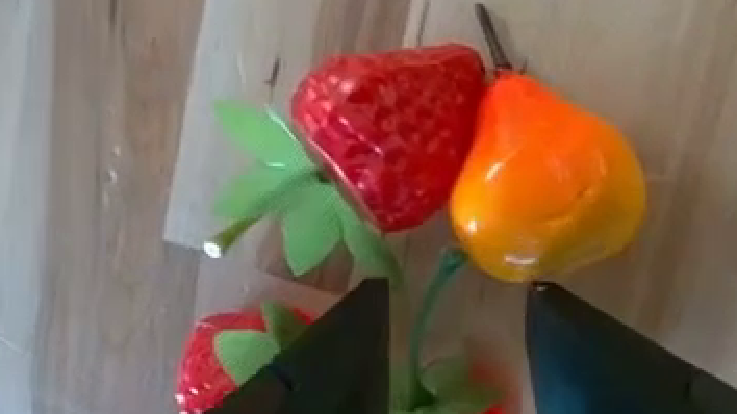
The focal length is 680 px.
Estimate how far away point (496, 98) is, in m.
0.106
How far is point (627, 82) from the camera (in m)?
0.118
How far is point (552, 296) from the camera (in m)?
0.098
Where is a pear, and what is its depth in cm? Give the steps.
Location: (550, 184)
Edge pixels: (456, 230), (572, 104)
Span in pixels = √((572 - 456)² + (230 - 104)²) = 171 px
Physical span ≈ 2.6 cm
Depth = focal length · physical span / span in pixels = 680 · 2.6 / 171 = 10.3 cm
